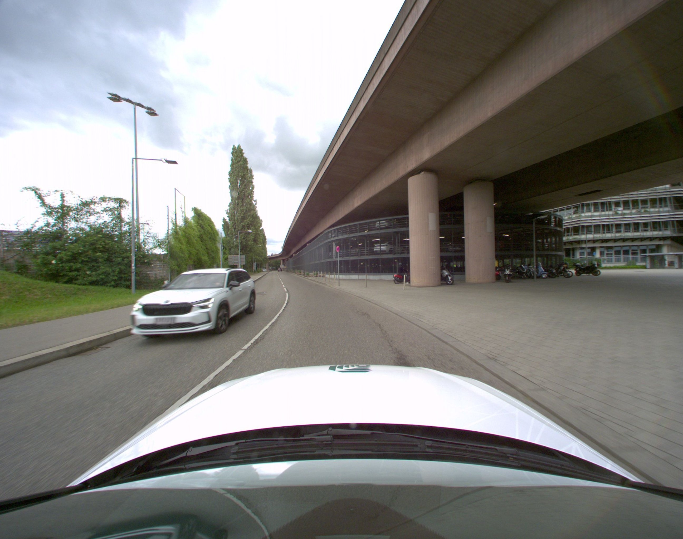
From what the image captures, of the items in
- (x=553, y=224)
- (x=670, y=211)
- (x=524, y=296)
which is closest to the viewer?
(x=524, y=296)

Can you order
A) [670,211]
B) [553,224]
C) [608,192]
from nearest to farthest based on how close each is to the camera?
[608,192], [553,224], [670,211]

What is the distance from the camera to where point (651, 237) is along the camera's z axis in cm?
4678

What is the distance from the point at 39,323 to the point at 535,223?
3272 cm

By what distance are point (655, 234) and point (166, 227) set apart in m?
72.7

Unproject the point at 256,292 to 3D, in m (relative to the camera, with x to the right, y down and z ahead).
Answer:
(-3.48, 0.92, 9.86)

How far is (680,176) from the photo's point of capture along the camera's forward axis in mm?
19051

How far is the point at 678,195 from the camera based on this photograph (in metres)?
45.0

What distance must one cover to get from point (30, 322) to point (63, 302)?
19.7 feet

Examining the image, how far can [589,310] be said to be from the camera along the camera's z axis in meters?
6.72

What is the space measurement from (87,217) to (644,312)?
2528cm

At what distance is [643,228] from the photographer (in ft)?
156

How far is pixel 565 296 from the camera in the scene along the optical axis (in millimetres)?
9466

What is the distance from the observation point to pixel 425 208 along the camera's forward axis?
16701mm

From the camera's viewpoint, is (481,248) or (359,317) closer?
(359,317)

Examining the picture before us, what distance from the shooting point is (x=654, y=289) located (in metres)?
10.4

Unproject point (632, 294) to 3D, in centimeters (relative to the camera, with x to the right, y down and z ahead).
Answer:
(1027, 93, 919)

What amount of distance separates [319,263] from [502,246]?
25.4 metres

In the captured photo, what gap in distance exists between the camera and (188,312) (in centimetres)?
622

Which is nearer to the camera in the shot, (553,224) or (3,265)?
(3,265)

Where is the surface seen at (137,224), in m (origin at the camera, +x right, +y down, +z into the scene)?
(-13.90, -2.88, 17.03)

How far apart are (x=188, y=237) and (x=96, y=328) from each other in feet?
61.7

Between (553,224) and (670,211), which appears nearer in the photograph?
(553,224)
